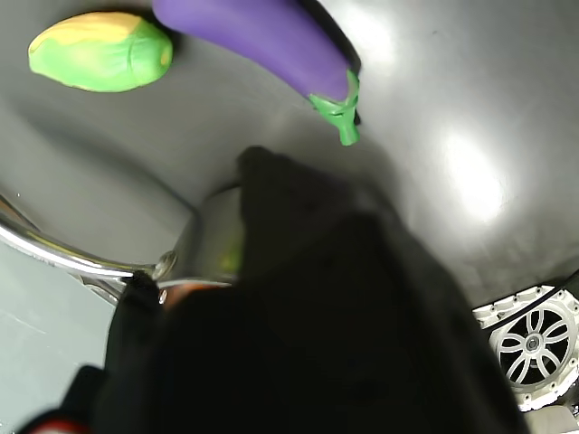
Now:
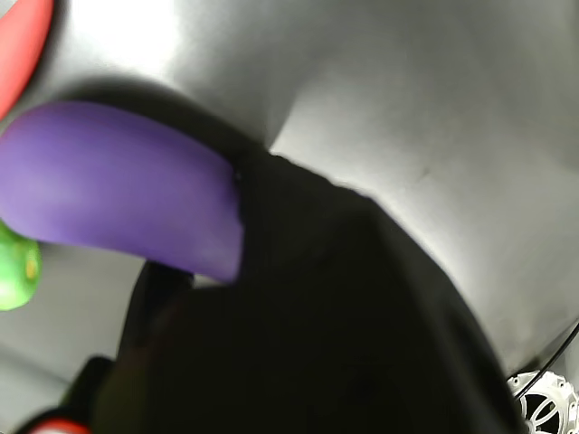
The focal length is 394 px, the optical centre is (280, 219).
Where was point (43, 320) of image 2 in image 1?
[159, 114]
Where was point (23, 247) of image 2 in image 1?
[162, 44]
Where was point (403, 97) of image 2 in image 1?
out of view
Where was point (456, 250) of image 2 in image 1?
[466, 104]
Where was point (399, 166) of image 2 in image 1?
[413, 24]
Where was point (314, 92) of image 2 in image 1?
out of view
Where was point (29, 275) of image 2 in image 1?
[162, 62]
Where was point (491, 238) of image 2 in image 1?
[497, 103]
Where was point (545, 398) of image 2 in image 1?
[559, 318]
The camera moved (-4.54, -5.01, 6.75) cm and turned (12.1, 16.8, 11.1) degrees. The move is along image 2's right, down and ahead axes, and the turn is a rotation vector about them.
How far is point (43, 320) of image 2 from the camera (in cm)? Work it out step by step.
In image 1: (159, 114)
Lens distortion: too large to triangulate
Depth ~ 16.5 cm
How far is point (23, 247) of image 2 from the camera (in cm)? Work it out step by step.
In image 1: (162, 44)
Lens distortion: too large to triangulate
Depth ~ 11.5 cm
